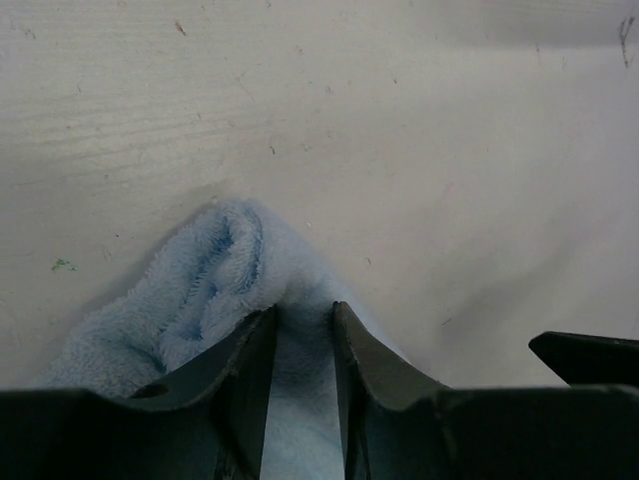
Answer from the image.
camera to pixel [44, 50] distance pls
11.4 cm
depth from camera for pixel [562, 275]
34.3 cm
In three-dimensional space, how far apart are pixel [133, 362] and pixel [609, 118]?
44.5 cm
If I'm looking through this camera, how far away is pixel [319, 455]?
16.6 cm
